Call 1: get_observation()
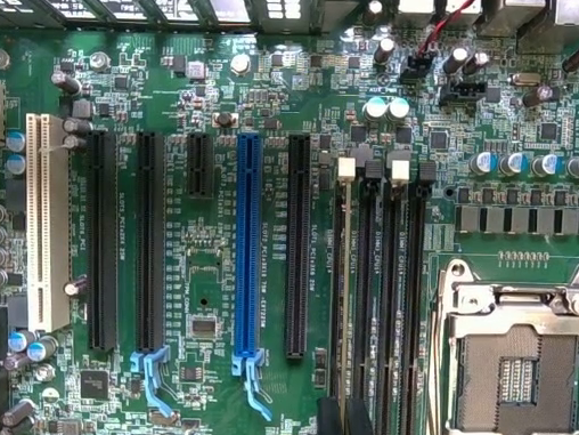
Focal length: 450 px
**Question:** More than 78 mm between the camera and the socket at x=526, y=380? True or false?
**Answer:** true

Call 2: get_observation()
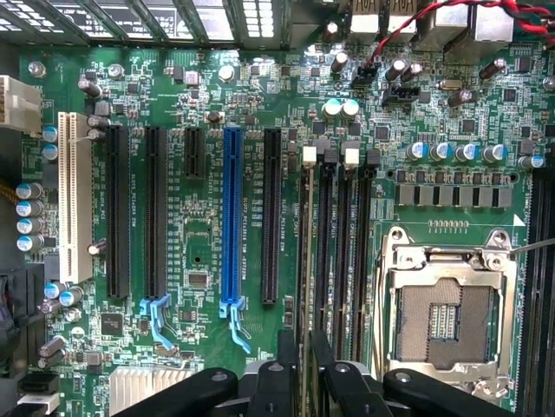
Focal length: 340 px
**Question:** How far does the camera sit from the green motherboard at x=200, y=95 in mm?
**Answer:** 183 mm

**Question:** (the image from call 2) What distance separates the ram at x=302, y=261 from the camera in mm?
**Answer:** 186 mm

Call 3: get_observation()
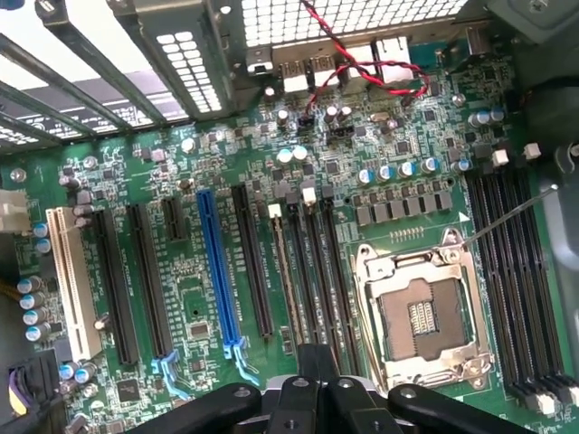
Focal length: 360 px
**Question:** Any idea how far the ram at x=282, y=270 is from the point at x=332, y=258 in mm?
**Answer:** 31 mm

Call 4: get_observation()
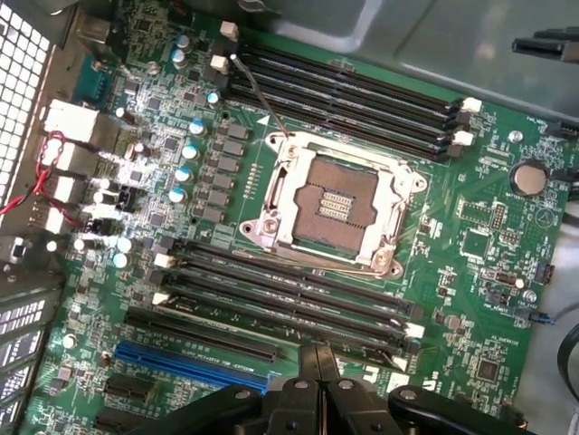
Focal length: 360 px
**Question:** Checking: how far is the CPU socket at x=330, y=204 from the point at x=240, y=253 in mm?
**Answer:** 63 mm

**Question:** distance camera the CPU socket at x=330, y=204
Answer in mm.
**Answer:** 221 mm

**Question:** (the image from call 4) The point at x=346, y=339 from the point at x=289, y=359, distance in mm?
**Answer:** 37 mm

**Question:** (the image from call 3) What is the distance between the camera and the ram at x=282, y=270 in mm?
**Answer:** 217 mm

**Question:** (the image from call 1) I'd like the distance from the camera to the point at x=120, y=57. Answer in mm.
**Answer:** 194 mm

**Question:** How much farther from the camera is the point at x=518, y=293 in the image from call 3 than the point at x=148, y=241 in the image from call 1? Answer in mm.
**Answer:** 34 mm

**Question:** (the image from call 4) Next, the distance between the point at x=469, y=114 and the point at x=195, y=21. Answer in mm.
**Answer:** 175 mm

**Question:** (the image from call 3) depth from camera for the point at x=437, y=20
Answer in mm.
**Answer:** 189 mm

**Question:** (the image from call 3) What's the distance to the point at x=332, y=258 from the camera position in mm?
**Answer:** 216 mm

